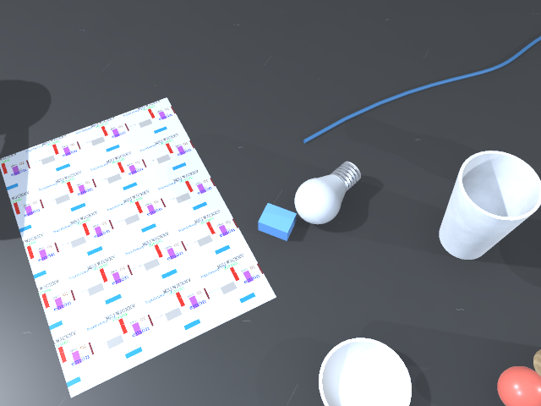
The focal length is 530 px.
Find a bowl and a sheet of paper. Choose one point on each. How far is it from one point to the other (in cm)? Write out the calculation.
Bowl: pixel (364, 375), depth ≈ 48.6 cm
Sheet of paper: pixel (128, 243), depth ≈ 55.9 cm
Gap in the image plane ≈ 26.3 cm
Depth gap = 55.9 − 48.6 = 7.3 cm
Straight-line distance = √(gap in the image plane² + depth gap²) = √(26.3² + 7.3²) = 27.3 cm
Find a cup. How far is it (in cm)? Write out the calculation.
Pixel: (494, 194)
Edges: (440, 236), (527, 163)
Size in the image = √((527 − 440)² + (236 − 163)²) = 114 px
True size ≈ 11.2 cm
Distance from the camera = focal length × true size / size in the image = 530 × 11.2 / 114 = 52.1 cm
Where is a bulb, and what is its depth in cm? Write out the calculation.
Pixel: (325, 194)
Edges: (321, 177), (338, 212)
Size in the image = √((338 − 321)² + (212 − 177)²) = 39 px
True size ≈ 4.0 cm
Distance from the camera = focal length × true size / size in the image = 530 × 4.0 / 39 = 54.4 cm
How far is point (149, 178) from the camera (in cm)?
60.2
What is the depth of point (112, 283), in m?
0.54
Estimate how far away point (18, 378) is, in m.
0.49
